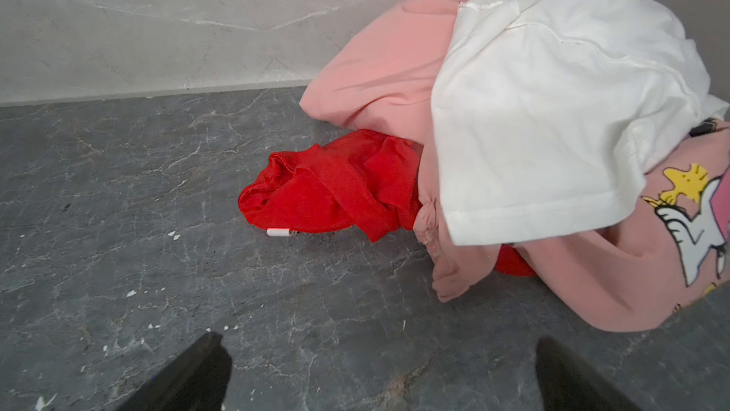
sideways offset the white garment @ x=571, y=89 vs gripper
I need it in cm. A rough figure will do. Digits only. Count right as positive.
14
Is the cloth @ x=330, y=187 within 4 cm of the gripper's line of approach? Return a boolean.
false
How much higher or lower than the tool line is the white garment @ x=571, y=89, as seen by the wrist camera, in cm? A rough figure will do. Digits only. Count up as positive.
3
how much distance between gripper fingers and the pink garment @ x=370, y=89
I need it in cm. A rough figure will do. Digits only.
24
Along the direction of approach, how far does the cloth @ x=330, y=187 lie ahead of the tips, in cm? A rough figure will do. Digits only.
17
